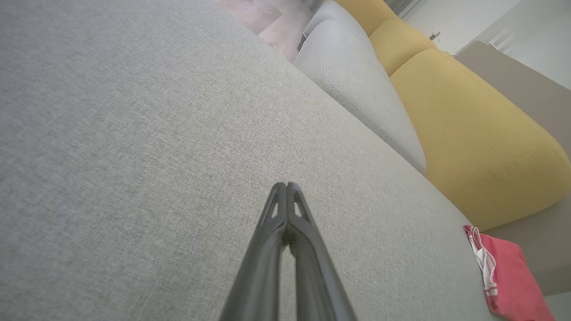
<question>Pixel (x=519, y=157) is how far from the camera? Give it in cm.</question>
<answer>63.1</answer>
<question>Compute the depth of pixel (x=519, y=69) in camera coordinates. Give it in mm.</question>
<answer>1100</answer>
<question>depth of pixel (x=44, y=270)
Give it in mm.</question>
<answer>98</answer>
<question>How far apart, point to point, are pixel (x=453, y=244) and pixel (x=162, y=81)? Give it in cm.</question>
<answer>49.3</answer>
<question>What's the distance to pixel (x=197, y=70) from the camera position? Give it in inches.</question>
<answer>8.7</answer>
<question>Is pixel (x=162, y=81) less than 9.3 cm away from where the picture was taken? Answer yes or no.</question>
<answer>no</answer>
